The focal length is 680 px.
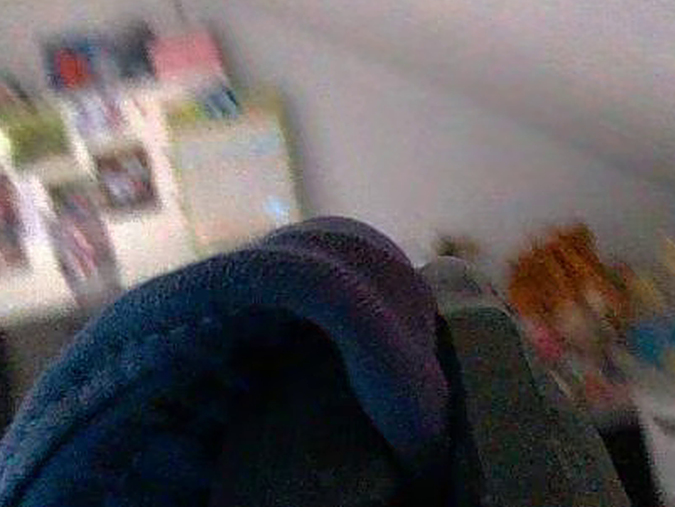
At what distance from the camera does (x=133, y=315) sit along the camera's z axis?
0.208 ft

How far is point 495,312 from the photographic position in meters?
0.077

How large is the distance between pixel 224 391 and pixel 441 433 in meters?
0.021

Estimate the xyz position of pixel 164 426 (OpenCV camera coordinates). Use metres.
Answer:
(-0.017, 0.017, 0.065)

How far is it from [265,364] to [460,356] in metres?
0.020

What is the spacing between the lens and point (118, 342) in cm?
6.3

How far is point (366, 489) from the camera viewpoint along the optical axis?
0.056 meters

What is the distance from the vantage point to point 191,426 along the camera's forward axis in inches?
2.58

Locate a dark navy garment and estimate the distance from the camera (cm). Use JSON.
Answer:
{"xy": [179, 432], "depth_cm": 6.5}

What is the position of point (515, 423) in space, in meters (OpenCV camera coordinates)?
(0.016, 0.015, 0.061)

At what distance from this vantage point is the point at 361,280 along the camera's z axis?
64 mm

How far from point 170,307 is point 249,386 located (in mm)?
11

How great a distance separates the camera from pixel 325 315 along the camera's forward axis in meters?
0.060

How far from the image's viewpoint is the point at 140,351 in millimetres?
62
